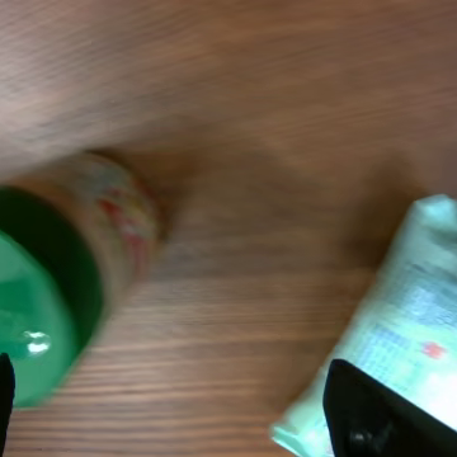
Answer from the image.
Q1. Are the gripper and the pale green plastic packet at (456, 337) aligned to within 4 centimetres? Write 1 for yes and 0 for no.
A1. 0

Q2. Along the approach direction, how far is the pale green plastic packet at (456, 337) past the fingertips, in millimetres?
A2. About 37 millimetres

